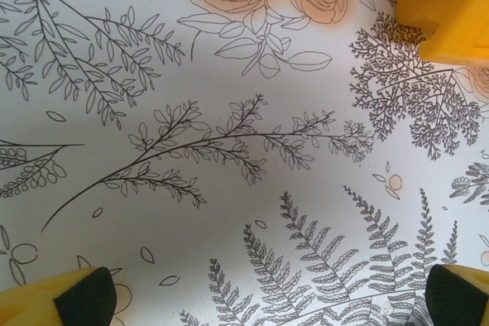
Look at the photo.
Would the hand remain short of the orange bin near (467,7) following a 10 cm forward move along its axis? Format: JSON -> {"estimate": false}
Which way is the orange bin, left or right of the gripper jaws? Format: JSON -> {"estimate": "right"}
For the hand to aim right at the orange bin, up or down according to its camera? Format: JSON -> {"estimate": "up"}
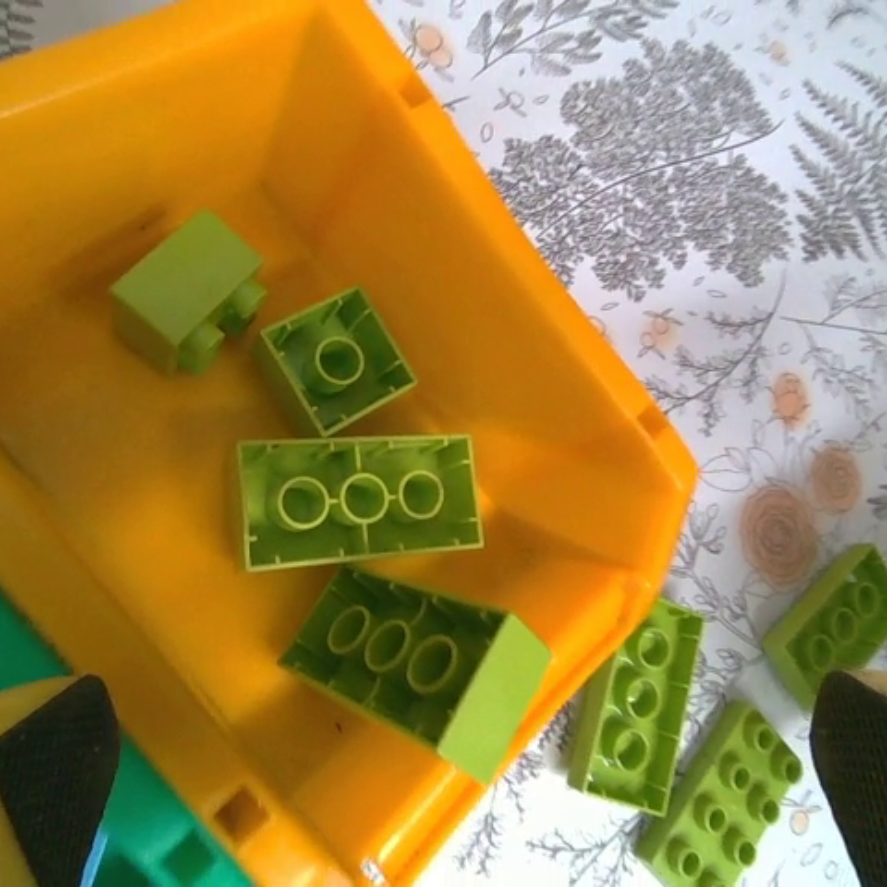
Would the hand remain short of the orange bin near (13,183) following a 4 cm forward move along its axis? Format: JSON -> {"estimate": true}
Which way is the orange bin, left or right of the gripper jaws? Format: JSON -> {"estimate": "left"}
For the hand to aim right at the orange bin, up or down according to its camera? Format: JSON -> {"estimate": "up"}
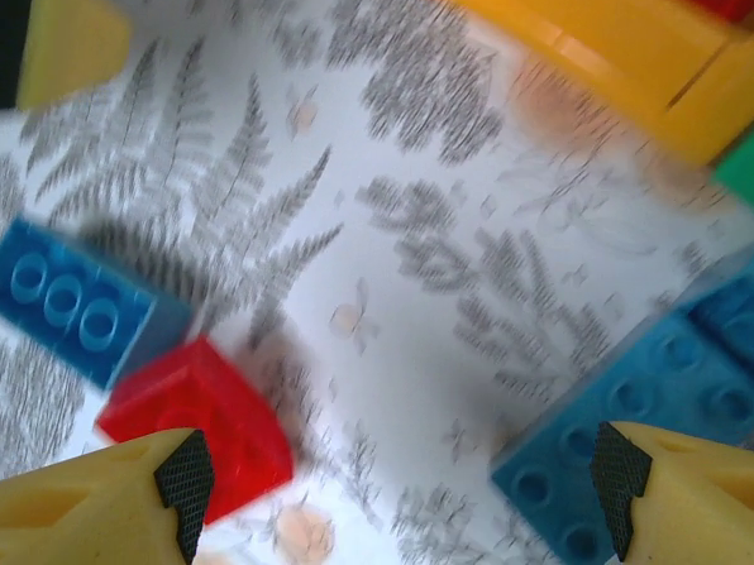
Would the hand remain short of the blue plastic brick near (79,305) following a 3 cm forward move along its axis? Format: JSON -> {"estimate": true}
Which way is the blue plastic brick near (79,305), left or right of the gripper jaws? Format: JSON -> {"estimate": "left"}
